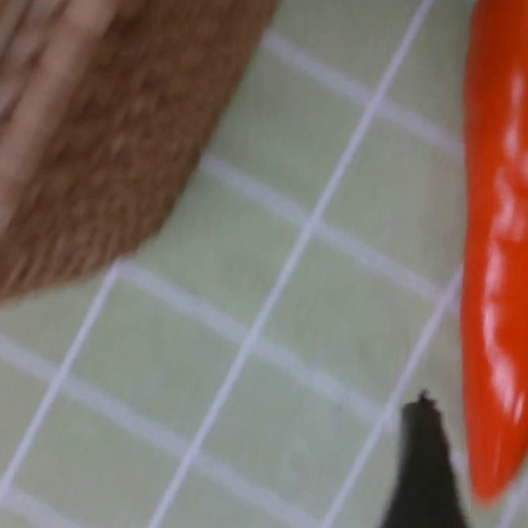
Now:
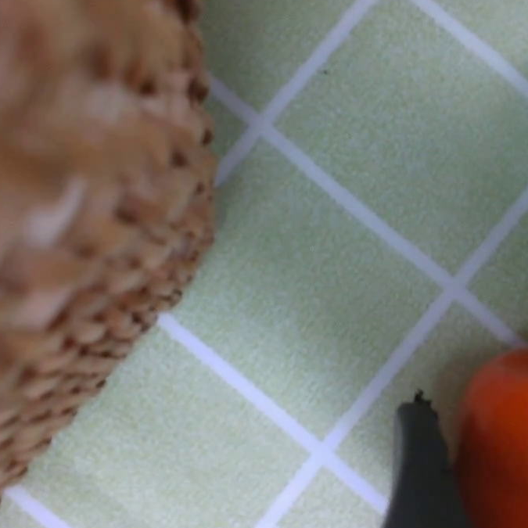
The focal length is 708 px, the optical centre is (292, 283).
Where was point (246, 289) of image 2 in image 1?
[313, 18]
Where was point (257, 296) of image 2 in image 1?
[320, 21]
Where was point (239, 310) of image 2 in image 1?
[311, 33]
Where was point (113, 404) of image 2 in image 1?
[249, 105]
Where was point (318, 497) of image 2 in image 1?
[380, 136]
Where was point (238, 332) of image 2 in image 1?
[313, 46]
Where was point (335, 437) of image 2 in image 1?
[384, 98]
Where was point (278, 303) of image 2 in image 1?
[334, 22]
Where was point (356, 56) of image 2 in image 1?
out of view
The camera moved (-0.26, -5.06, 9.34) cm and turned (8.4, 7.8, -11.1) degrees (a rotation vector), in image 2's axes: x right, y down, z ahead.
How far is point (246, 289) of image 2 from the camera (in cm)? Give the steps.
Same point in image 1: (313, 18)
Lens distortion: small
Corrected for the turn = (313, 18) rotated by (-8.4, -7.8, 11.1) degrees = (257, 130)
Shift in y = 130 - 289 = -159 px
Pixels from centre = 130 - 283 = -153 px
Depth = (focal length × move down - pixels from centre × move ahead) / shift = (708 × (-5.06) - (-153) × 9.34) / (-159) = (-3582.48 - (-1429.02)) / (-159) = -2153.46 / (-159) = 13.5 cm
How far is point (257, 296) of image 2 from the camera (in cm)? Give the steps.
Same point in image 1: (320, 21)
Lens distortion: small
Corrected for the turn = (320, 21) rotated by (-8.4, -7.8, 11.1) degrees = (263, 134)
Shift in y = 134 - 296 = -162 px
Pixels from centre = 134 - 283 = -149 px
Depth = (focal length × move down - pixels from centre × move ahead) / shift = (708 × (-5.06) - (-149) × 9.34) / (-162) = (-3582.48 - (-1391.66)) / (-162) = -2190.82 / (-162) = 13.5 cm
